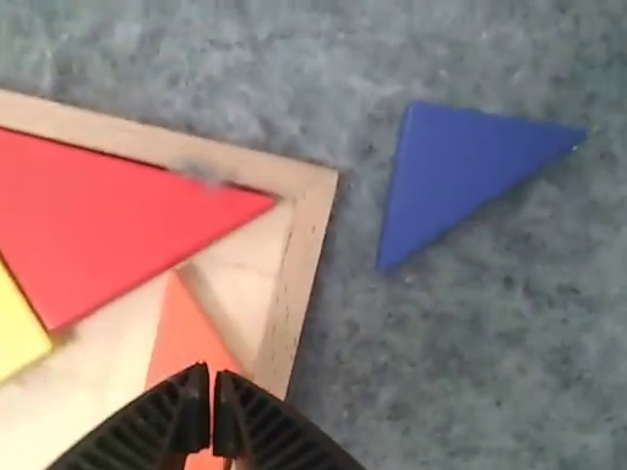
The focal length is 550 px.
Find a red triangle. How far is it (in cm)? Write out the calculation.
Position in the image: (91, 214)
Endpoints: (53, 329), (97, 152)
Size in the image = √((97 - 53)² + (329 - 152)²) = 182 px
True size ≈ 5.0 cm
Depth = focal length · true size / size in the image = 550 · 5.0 / 182 = 15.1 cm
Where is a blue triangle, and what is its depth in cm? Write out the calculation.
Position in the image: (450, 178)
Endpoints: (417, 101), (484, 203)
Size in the image = √((484 - 417)² + (203 - 101)²) = 122 px
True size ≈ 3.3 cm
Depth = focal length · true size / size in the image = 550 · 3.3 / 122 = 14.9 cm
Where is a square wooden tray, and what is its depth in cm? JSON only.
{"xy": [306, 262], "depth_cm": 15.0}
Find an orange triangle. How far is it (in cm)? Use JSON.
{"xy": [178, 337], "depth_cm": 15.6}
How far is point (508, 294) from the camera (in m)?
0.156
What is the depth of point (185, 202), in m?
0.150
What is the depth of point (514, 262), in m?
0.157
